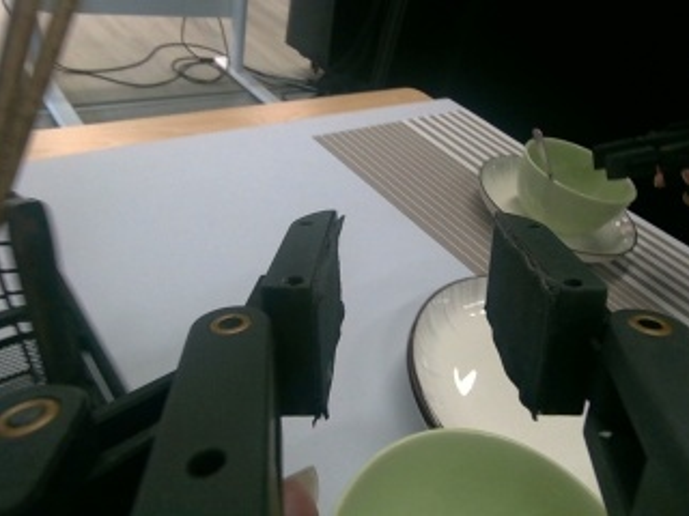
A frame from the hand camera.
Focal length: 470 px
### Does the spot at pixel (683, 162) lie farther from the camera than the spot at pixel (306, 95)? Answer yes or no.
no

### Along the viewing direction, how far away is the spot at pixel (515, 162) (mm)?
541 mm

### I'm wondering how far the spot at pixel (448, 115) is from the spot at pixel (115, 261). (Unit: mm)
511 mm

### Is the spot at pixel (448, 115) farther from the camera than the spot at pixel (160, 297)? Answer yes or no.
yes

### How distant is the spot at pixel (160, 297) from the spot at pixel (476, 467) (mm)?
236 mm

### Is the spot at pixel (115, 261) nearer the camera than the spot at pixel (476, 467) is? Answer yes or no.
no

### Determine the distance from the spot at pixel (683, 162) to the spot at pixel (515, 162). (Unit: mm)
194 mm

